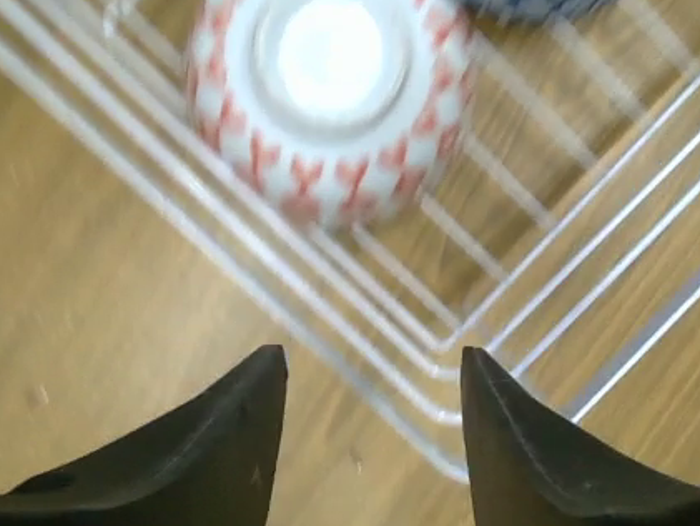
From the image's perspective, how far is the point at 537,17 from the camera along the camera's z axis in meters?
0.259

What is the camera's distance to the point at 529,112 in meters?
0.292

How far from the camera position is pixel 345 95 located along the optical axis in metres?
0.212

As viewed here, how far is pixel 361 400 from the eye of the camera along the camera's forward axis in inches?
12.17

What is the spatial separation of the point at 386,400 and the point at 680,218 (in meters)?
0.164

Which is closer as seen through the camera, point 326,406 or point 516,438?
point 516,438

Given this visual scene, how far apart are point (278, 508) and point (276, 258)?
12.2 centimetres

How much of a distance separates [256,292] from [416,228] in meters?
0.079

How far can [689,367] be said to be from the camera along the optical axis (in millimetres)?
304

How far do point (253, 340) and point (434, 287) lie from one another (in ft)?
0.289

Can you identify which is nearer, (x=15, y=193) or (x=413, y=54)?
(x=413, y=54)

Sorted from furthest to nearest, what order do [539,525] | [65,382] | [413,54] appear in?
1. [65,382]
2. [413,54]
3. [539,525]

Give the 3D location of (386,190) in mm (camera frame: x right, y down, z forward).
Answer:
(13, -26, 235)

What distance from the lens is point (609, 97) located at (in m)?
0.290

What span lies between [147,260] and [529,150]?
0.181 metres

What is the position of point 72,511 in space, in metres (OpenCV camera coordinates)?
(-0.024, 0.021, 0.057)

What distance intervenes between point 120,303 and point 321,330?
0.093 metres

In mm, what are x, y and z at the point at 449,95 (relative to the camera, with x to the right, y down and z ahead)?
(35, -58, 225)

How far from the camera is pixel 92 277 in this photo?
1.000 feet

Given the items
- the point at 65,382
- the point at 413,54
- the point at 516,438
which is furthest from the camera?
the point at 65,382

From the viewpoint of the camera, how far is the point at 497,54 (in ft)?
0.949

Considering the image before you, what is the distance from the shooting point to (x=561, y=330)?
30.3 centimetres

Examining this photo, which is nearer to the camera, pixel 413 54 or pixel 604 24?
pixel 413 54
